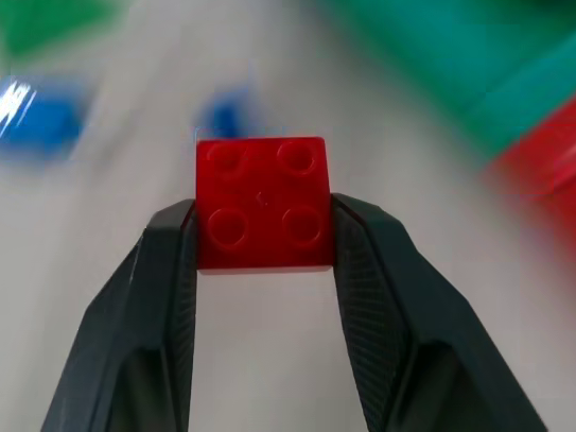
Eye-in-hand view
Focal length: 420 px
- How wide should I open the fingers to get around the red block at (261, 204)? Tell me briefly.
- My estimate is 1.2 inches.
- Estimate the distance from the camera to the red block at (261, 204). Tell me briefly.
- It's 3.6 inches away.
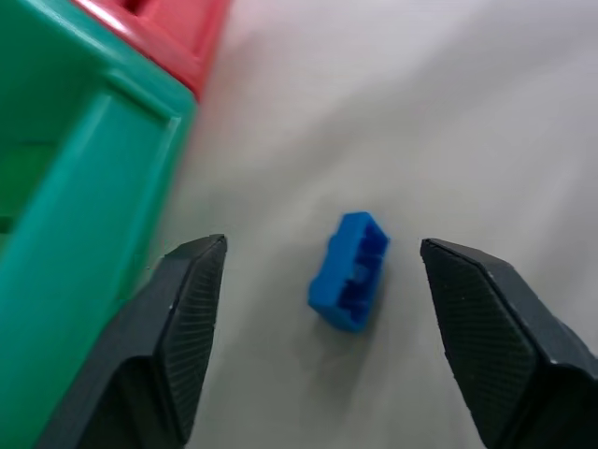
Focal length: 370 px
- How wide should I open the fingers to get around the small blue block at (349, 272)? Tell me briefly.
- My estimate is 0.7 inches.
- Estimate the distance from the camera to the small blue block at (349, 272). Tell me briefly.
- It's 4.1 inches away.
